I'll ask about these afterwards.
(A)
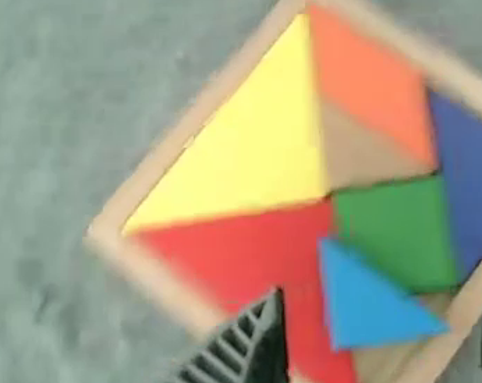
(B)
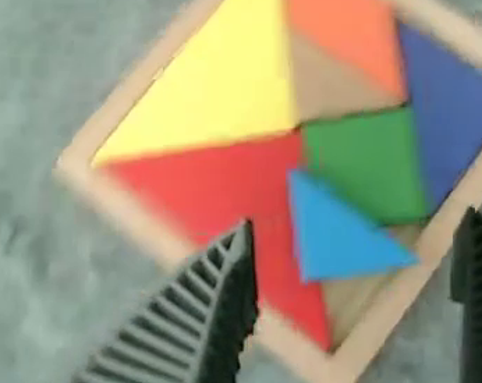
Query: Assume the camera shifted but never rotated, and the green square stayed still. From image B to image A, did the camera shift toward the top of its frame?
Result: yes
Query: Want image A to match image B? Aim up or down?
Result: down
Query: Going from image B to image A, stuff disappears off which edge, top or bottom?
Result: bottom
